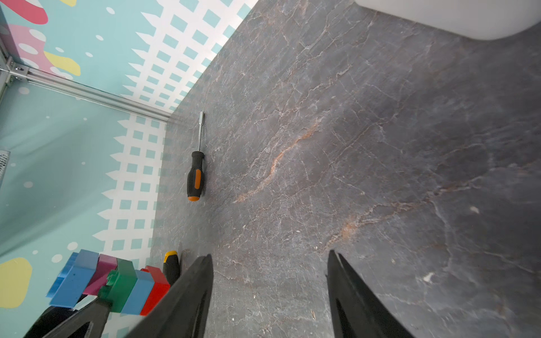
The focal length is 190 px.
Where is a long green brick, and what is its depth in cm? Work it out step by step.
Location: (115, 292)
Opposite edges: (107, 278), (131, 291)
Span in pixels = √((131 - 107)² + (291 - 278)²) = 27 px
Actual span ≈ 2.7 cm
Distance = focal length × actual span / span in pixels = 190 × 2.7 / 27 = 19.0 cm
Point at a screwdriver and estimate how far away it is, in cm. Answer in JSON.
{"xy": [196, 177], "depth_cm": 38.1}
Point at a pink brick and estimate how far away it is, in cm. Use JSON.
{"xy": [106, 261], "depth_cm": 21.7}
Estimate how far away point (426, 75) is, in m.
0.14
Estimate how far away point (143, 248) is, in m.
0.66
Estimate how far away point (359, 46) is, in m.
0.18
